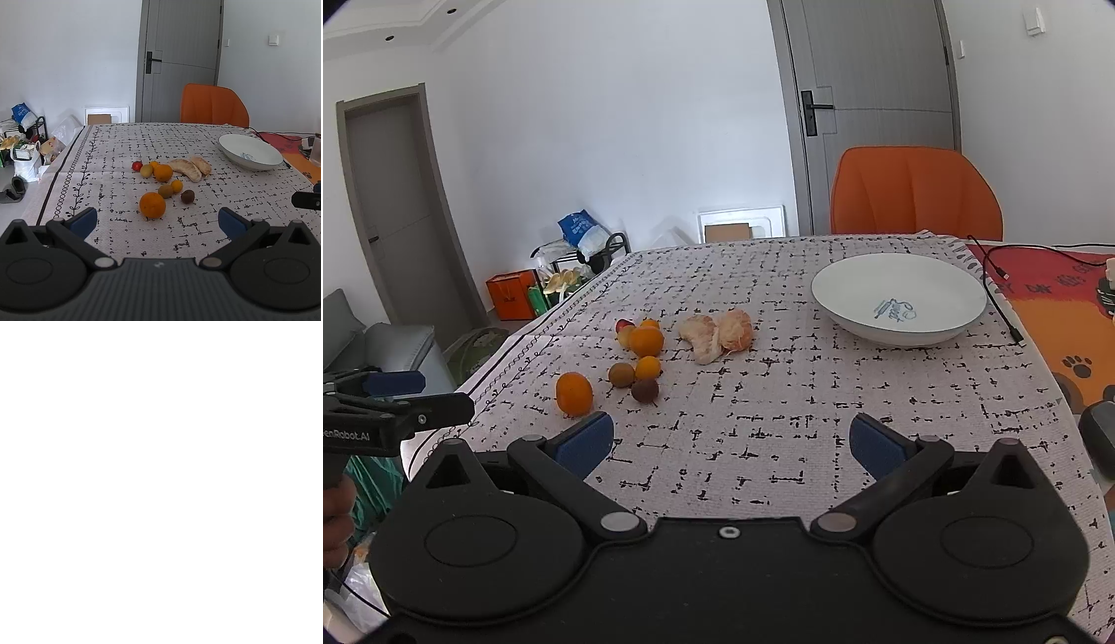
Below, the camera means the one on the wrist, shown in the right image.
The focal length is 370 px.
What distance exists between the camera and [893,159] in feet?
2.72

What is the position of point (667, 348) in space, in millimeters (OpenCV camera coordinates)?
(-70, 24, 416)

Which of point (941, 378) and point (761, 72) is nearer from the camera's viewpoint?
point (941, 378)

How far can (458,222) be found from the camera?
2.13 m

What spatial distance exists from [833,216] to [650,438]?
69.8 centimetres

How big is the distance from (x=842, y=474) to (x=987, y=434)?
0.12m

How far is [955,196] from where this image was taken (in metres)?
0.79

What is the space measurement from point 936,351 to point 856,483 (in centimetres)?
18.0

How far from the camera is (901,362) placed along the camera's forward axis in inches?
12.89

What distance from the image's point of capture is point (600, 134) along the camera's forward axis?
71.55 inches

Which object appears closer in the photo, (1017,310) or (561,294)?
(1017,310)

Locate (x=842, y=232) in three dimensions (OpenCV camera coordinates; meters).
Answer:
(0.262, -0.219, 0.812)

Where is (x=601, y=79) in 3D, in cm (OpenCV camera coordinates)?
(-71.7, -138.8, 164.0)

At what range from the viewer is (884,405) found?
283 millimetres

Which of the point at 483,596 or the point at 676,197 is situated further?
the point at 676,197

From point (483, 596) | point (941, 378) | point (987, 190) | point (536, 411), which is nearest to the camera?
point (483, 596)

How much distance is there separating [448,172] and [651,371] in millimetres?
2884

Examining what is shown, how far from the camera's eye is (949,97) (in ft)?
4.32

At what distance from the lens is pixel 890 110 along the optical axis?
1.44 m

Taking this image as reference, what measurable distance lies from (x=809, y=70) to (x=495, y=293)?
8.392 ft

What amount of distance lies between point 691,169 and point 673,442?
5.954 feet

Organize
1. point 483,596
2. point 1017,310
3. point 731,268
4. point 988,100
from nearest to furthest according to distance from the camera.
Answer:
point 483,596 < point 1017,310 < point 731,268 < point 988,100

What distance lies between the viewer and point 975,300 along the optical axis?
13.46 inches
